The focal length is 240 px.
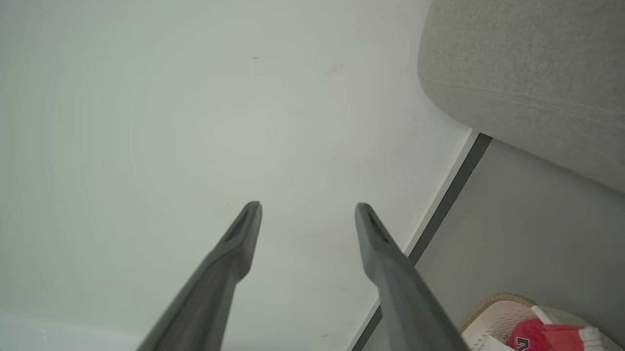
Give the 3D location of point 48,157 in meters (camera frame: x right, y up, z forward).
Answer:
(-0.638, 0.094, 0.550)

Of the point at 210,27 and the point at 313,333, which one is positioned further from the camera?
the point at 313,333

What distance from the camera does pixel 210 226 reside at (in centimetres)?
67.4

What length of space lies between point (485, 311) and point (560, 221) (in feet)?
0.727

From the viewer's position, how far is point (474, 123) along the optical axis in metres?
0.314

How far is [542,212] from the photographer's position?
44.6 cm

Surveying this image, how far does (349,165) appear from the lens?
0.606m

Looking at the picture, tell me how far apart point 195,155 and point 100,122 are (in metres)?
0.214

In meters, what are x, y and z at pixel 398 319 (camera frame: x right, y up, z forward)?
(0.024, -0.034, 0.065)

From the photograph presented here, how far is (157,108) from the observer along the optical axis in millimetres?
517

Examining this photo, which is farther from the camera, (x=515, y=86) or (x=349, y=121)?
(x=349, y=121)

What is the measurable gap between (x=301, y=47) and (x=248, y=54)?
10.9 cm

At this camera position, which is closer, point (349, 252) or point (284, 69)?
point (284, 69)

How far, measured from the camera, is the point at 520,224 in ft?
1.593

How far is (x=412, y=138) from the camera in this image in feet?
1.904

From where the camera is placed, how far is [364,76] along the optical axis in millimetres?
508

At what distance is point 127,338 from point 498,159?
1.393 meters

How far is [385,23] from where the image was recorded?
0.462m

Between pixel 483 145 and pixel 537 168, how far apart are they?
0.476 feet

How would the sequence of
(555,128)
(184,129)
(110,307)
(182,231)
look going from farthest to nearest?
(110,307)
(182,231)
(184,129)
(555,128)

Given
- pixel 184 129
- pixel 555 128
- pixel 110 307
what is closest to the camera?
pixel 555 128

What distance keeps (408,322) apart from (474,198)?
68.7 cm

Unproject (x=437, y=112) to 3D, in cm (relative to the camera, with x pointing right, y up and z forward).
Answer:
(30.2, 19.7, 55.4)
